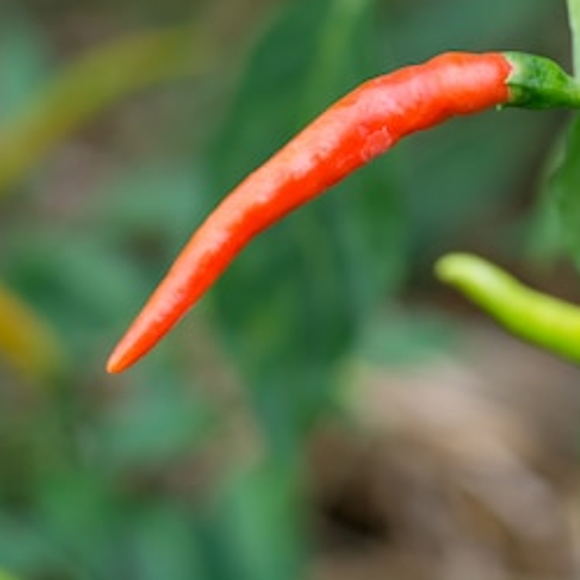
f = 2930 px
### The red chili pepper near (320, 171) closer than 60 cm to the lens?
yes

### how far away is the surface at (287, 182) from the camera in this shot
approximately 32.4 cm

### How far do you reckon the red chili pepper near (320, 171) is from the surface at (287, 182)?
approximately 0.4 cm

